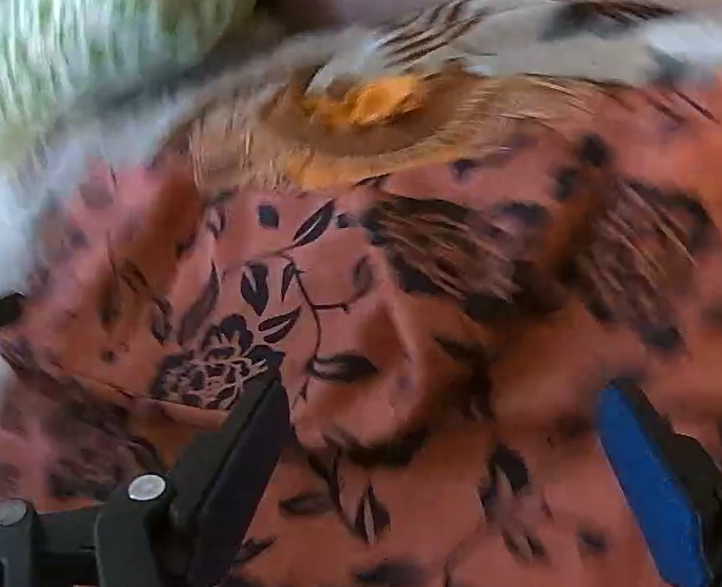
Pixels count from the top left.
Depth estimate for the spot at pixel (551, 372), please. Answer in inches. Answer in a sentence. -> The camera sees the spot at pixel (551, 372) at a depth of 7.6 inches.
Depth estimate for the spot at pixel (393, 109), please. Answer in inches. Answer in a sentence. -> The camera sees the spot at pixel (393, 109) at a depth of 12.1 inches.
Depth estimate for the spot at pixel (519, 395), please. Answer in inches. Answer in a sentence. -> The camera sees the spot at pixel (519, 395) at a depth of 7.6 inches.
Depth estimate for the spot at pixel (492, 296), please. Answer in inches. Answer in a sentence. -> The camera sees the spot at pixel (492, 296) at a depth of 8.0 inches.
